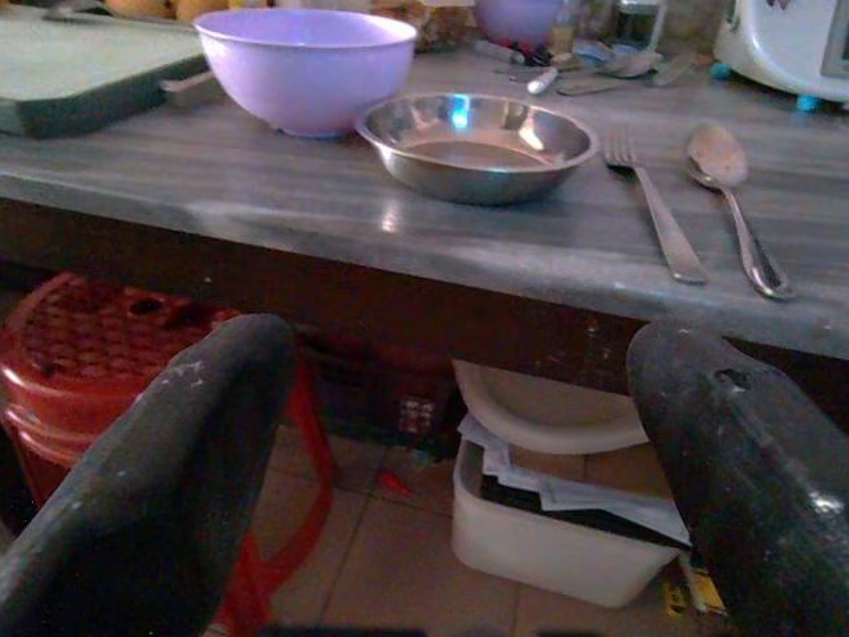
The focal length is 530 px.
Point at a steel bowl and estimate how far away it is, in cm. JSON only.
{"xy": [475, 128], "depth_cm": 35.6}
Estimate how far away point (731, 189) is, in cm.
34.4
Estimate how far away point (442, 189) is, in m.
0.285
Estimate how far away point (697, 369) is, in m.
0.082
